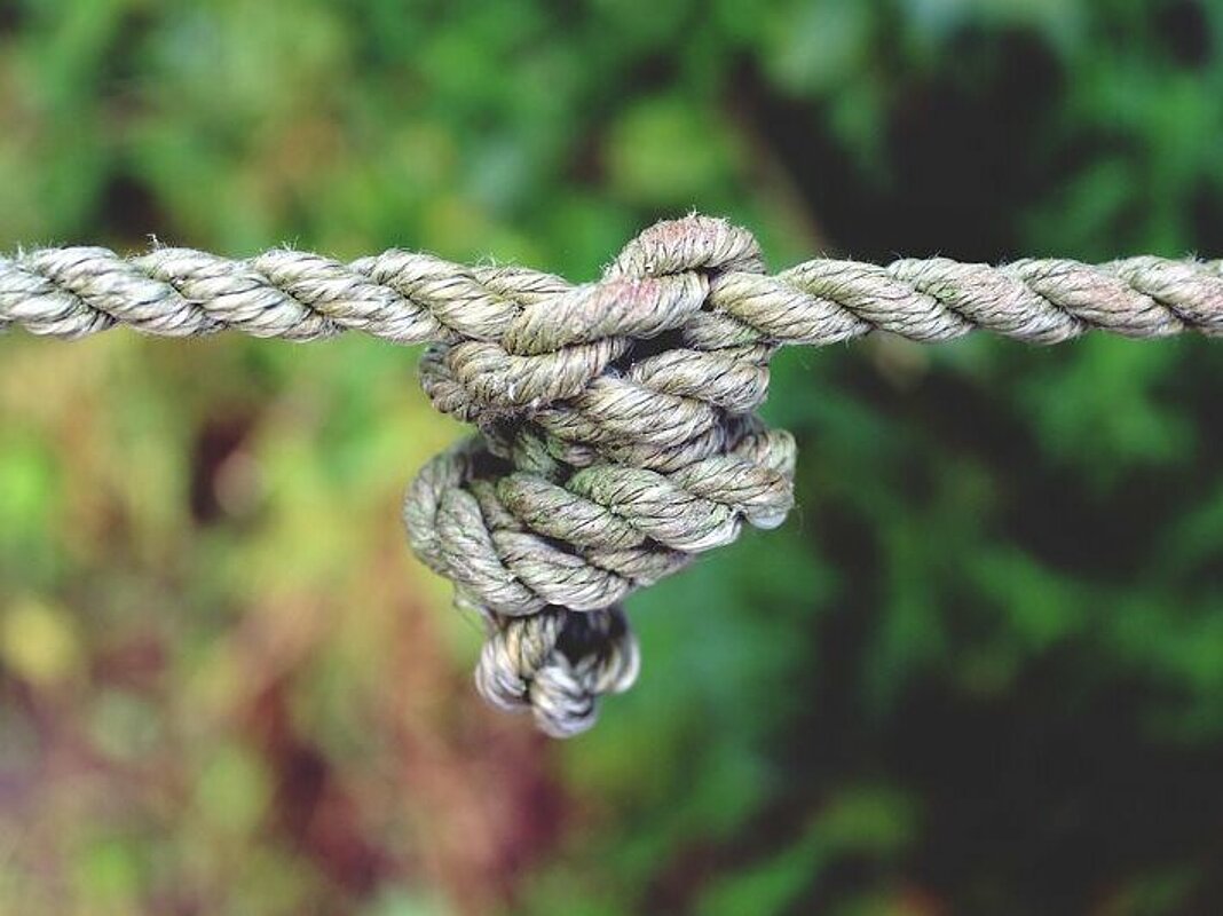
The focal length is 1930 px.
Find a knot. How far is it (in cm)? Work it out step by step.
Pixel: (594, 463)
Opposite edges: (491, 701), (704, 220)
Apparent span = √((704 - 491)² + (701 - 220)²) = 526 px
True span ≈ 7.0 cm
Depth = focal length · true span / apparent span = 1930 · 7.0 / 526 = 25.7 cm
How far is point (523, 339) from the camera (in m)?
0.249
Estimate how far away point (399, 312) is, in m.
0.257
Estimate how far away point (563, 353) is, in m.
0.247
